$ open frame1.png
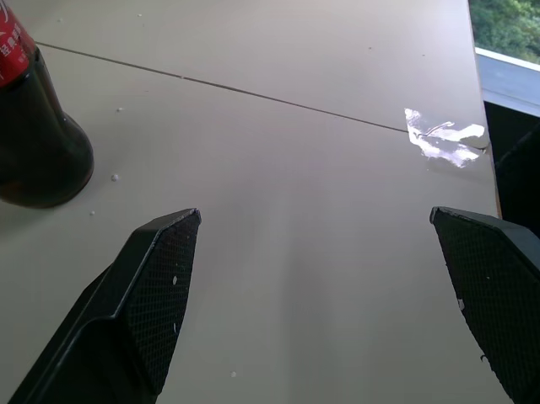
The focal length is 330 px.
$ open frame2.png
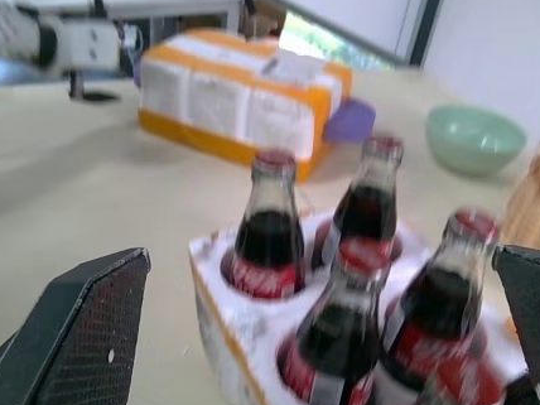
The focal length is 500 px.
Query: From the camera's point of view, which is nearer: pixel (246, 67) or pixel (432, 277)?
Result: Pixel (432, 277)
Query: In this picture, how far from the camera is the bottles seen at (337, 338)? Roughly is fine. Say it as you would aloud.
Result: Twenty-five centimetres
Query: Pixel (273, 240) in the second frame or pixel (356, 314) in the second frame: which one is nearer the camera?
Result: Pixel (356, 314) in the second frame
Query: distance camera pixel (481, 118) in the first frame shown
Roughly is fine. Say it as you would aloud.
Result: Twenty-seven centimetres
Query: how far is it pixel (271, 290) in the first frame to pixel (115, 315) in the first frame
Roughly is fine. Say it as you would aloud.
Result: Eleven centimetres
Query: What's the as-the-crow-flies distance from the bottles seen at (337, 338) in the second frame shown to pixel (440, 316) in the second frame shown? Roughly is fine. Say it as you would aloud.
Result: Seven centimetres
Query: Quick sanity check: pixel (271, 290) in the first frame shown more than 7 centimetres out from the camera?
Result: Yep
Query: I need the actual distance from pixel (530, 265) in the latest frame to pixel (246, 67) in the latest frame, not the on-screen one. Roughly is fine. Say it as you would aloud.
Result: Fifty-seven centimetres
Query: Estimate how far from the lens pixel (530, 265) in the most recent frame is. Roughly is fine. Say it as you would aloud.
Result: Nine centimetres
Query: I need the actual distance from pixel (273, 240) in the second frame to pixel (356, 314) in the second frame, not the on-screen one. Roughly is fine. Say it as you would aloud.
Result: Nine centimetres
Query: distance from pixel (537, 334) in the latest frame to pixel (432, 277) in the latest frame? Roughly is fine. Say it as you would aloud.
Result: Twenty centimetres
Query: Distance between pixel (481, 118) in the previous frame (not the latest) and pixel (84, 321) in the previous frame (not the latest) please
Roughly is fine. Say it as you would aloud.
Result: Thirty-one centimetres
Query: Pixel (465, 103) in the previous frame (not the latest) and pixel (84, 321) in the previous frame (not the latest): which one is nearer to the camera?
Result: Pixel (84, 321) in the previous frame (not the latest)
